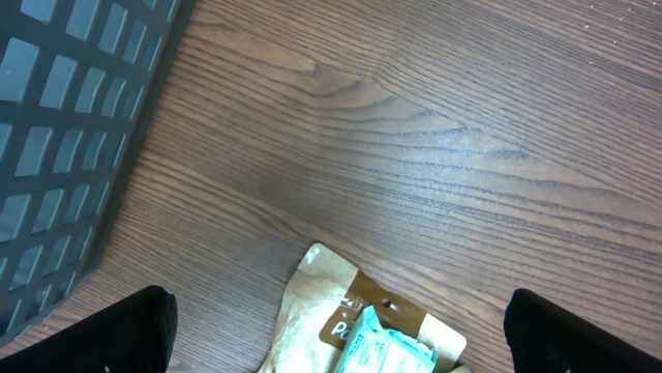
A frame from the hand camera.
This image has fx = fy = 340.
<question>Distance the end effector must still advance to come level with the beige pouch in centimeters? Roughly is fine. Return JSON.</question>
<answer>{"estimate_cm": 13}</answer>
